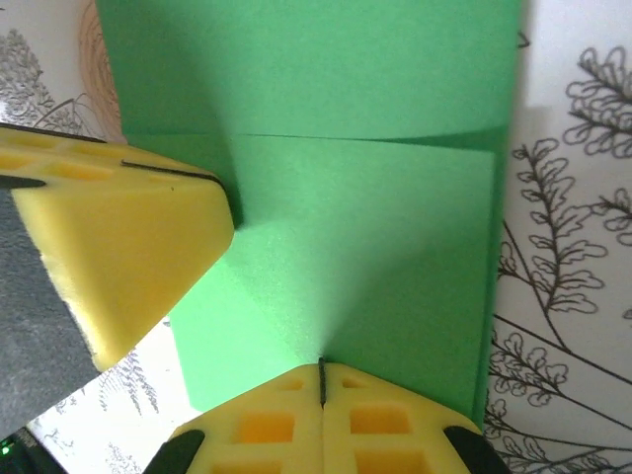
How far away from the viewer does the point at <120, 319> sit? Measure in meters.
0.068 m

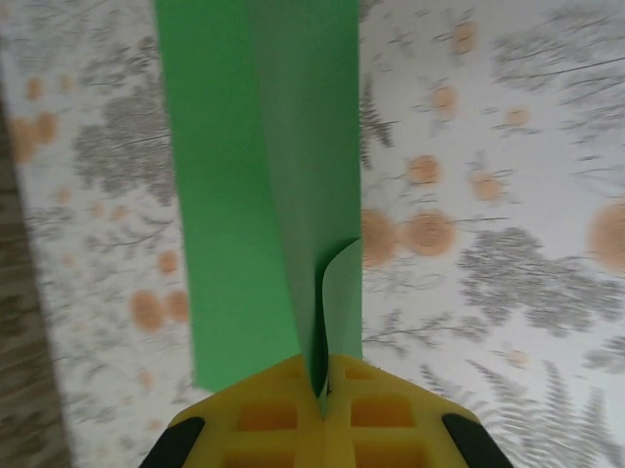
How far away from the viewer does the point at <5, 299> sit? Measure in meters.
0.417 m

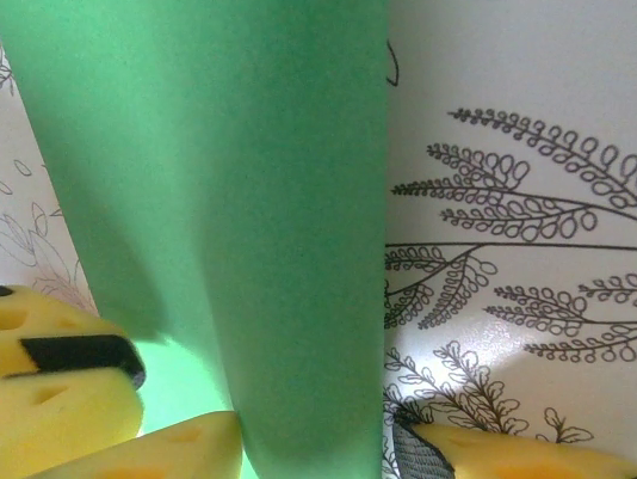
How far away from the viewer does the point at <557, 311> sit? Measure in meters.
0.062 m

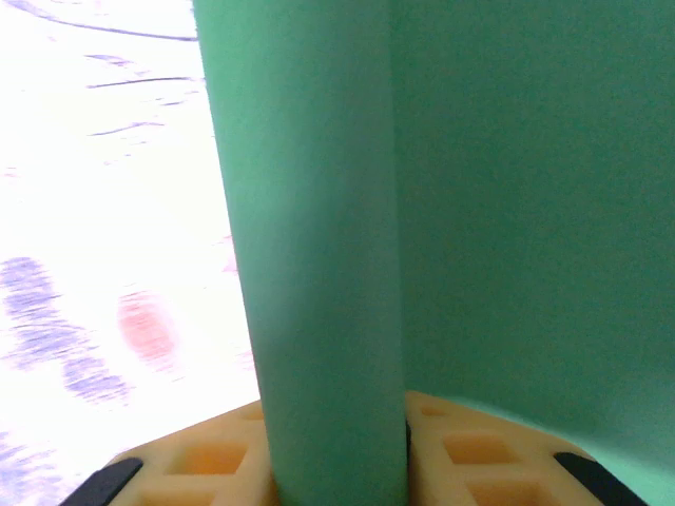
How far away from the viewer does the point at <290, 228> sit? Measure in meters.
0.048 m

